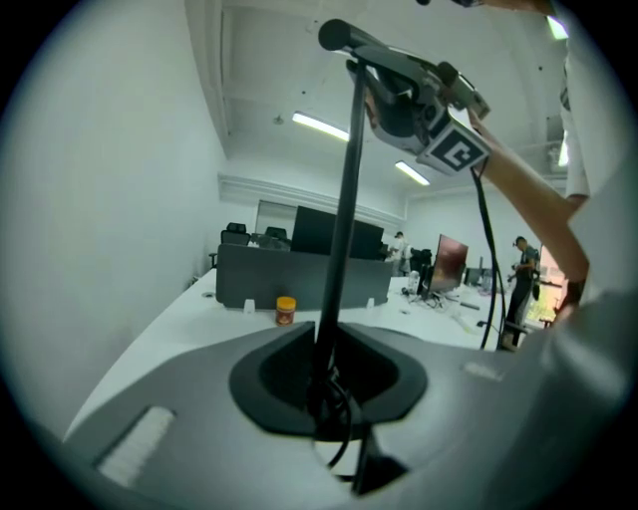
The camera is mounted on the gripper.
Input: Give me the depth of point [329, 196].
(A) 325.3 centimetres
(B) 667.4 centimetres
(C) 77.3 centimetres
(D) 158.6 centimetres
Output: A
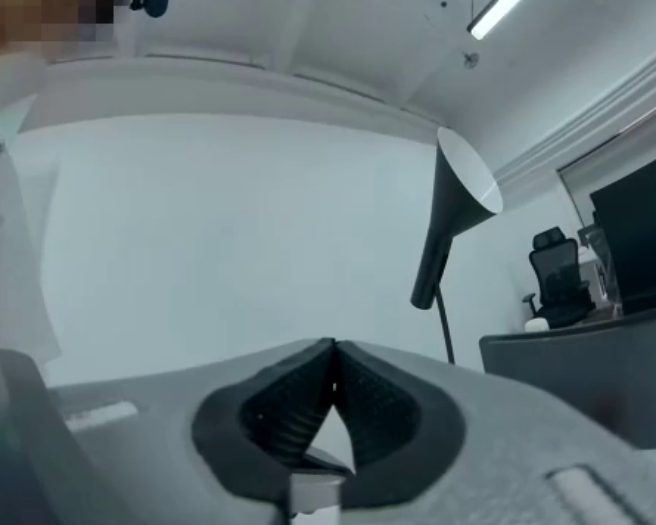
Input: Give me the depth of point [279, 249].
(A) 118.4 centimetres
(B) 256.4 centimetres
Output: A
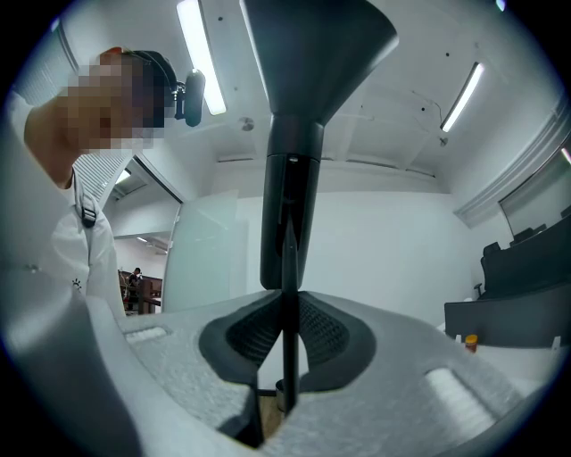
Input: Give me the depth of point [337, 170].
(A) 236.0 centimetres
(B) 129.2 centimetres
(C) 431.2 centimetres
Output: A
